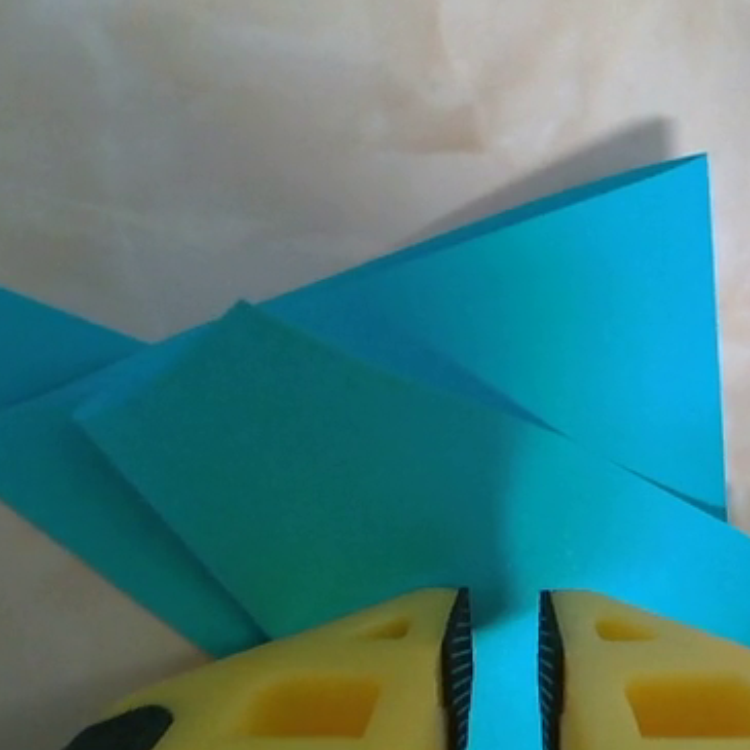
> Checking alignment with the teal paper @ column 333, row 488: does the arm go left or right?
left
